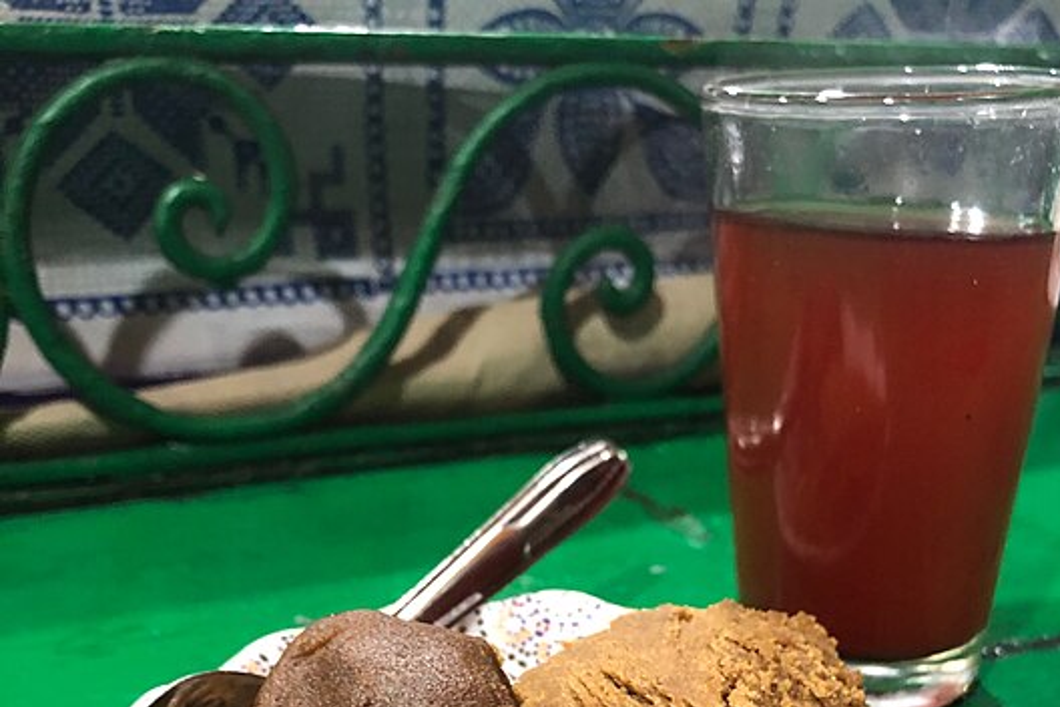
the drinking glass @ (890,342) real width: 5.8 centimeters
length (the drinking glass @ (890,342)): 11.1 centimeters
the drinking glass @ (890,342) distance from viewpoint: 34.5 centimeters
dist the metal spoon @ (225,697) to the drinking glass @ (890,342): 12.9 centimeters
